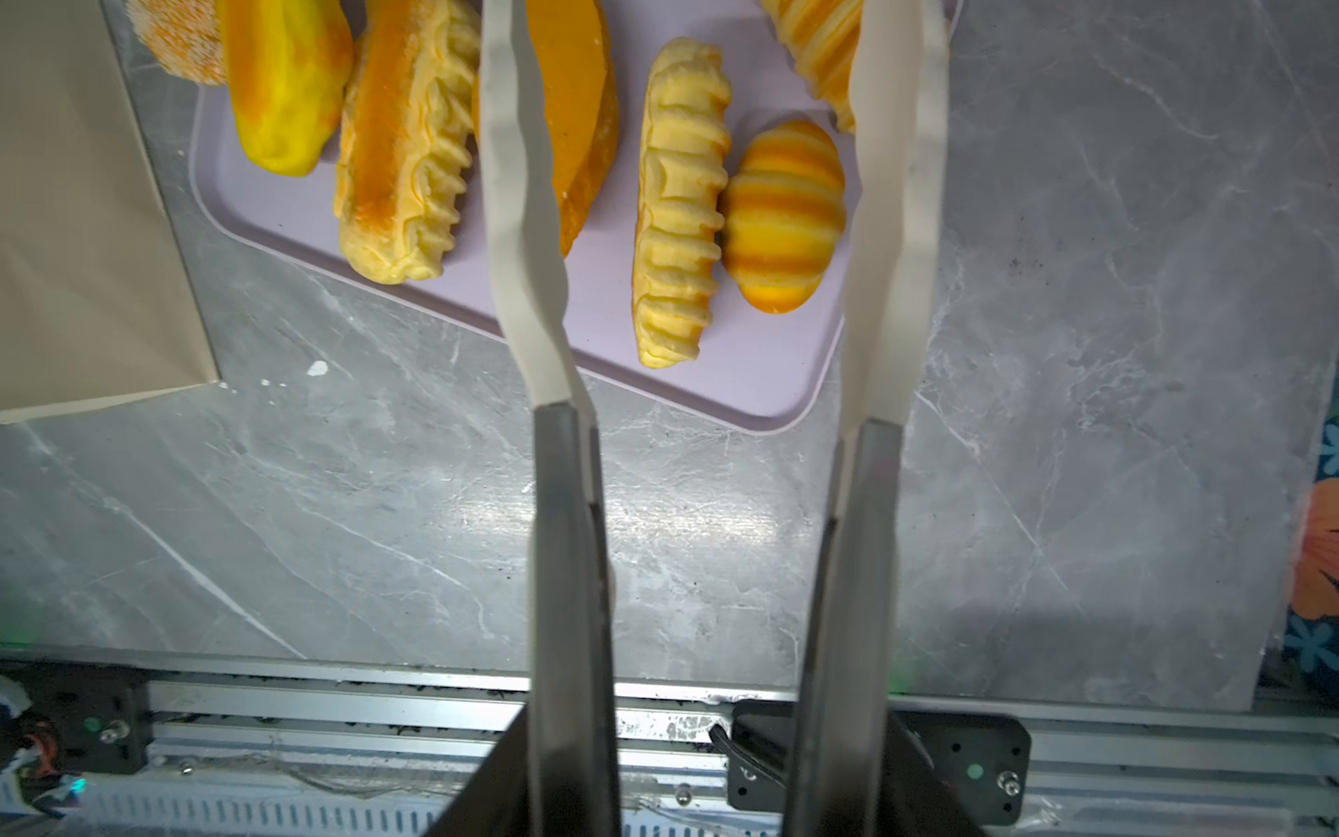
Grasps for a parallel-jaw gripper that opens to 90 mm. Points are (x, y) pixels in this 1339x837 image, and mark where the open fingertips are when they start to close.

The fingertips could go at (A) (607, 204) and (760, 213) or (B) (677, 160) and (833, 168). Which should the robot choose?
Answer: A

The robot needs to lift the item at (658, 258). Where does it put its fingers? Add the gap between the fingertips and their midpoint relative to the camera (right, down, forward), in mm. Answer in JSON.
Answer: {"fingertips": [[621, 218], [741, 228]], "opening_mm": 62, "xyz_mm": [-10, -87, 241]}

